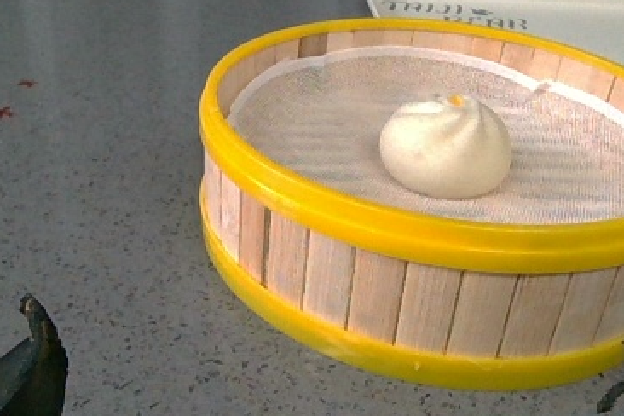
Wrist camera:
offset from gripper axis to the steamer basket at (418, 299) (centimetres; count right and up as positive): (3.6, -6.7)
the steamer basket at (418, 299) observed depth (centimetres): 22.2
